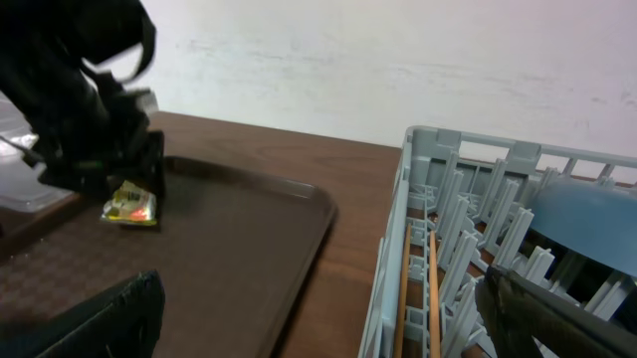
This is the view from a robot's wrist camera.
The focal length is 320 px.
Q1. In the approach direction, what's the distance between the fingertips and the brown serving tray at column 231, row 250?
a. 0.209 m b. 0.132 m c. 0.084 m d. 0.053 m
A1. a

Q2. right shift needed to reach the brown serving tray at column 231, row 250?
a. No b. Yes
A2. a

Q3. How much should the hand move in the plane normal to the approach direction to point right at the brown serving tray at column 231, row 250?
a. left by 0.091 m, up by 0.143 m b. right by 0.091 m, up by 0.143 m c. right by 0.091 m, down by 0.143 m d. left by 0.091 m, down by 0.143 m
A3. d

